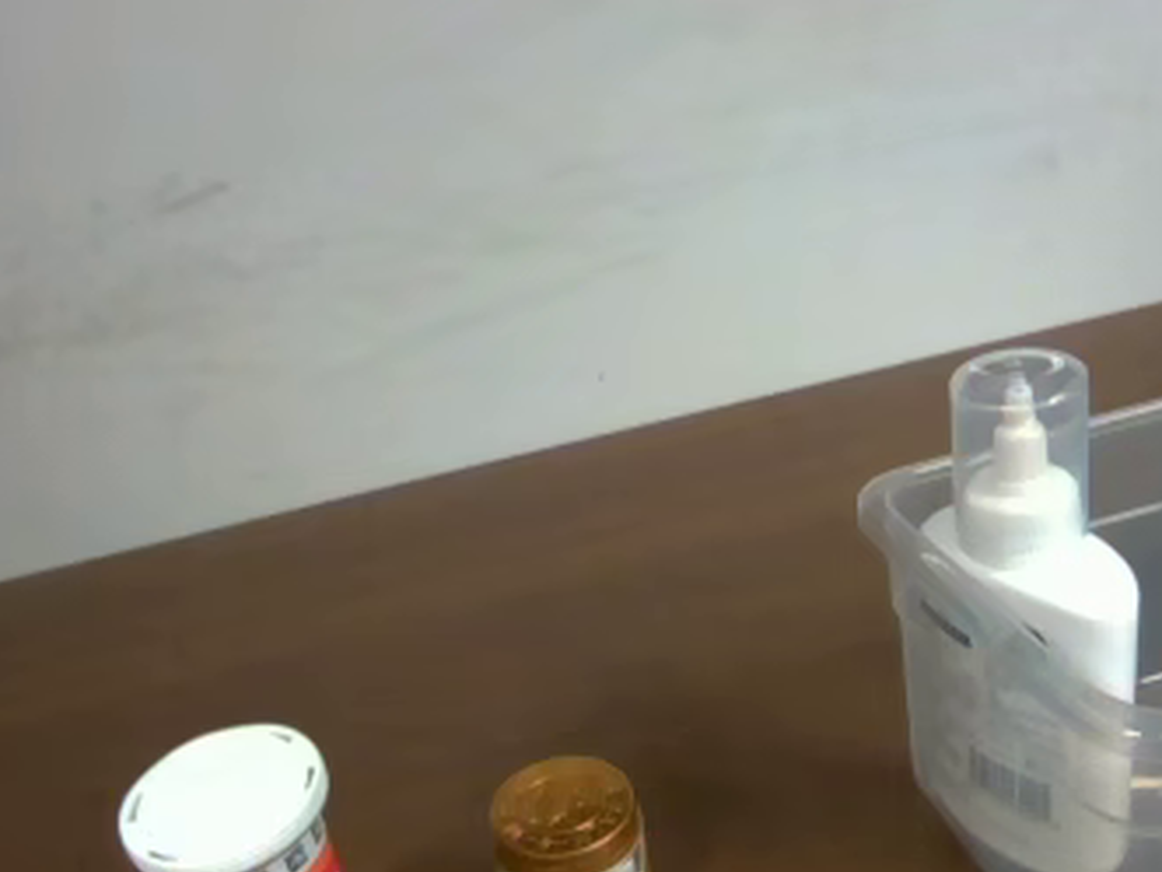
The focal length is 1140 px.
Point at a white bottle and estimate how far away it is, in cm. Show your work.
Position in the image: (1041, 786)
Edges: (944, 620), (1136, 609)
Span in the image = sqrt((1136 - 944)^2 + (620 - 609)^2) = 192 px
Actual span ≈ 4.2 cm
Depth = focal length * actual span / span in the image = 1140 * 4.2 / 192 = 24.9 cm
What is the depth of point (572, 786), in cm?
29.9
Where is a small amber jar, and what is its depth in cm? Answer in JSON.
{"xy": [565, 803], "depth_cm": 29.4}
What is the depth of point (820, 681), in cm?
40.9
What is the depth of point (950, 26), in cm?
58.2
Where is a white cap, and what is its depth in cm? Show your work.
Position in the image: (232, 793)
Edges: (124, 843), (322, 764)
Span in the image = sqrt((322 - 124)^2 + (843 - 764)^2) = 213 px
Actual span ≈ 3.2 cm
Depth = focal length * actual span / span in the image = 1140 * 3.2 / 213 = 17.1 cm
